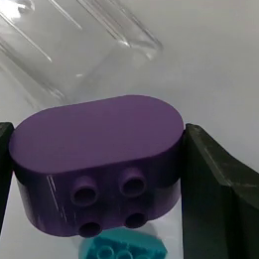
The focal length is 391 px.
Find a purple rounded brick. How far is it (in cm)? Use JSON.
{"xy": [97, 161], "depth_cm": 12.4}
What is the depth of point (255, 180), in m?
0.089
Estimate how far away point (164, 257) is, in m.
0.307
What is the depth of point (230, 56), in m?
0.310
